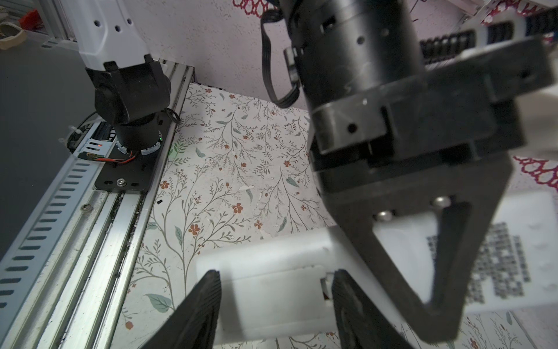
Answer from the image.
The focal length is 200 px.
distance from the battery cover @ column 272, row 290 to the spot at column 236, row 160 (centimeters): 33.7
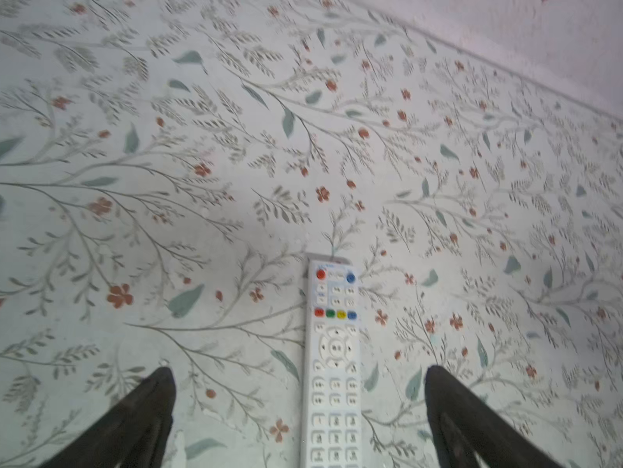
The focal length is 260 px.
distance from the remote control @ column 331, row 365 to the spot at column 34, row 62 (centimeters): 38.2
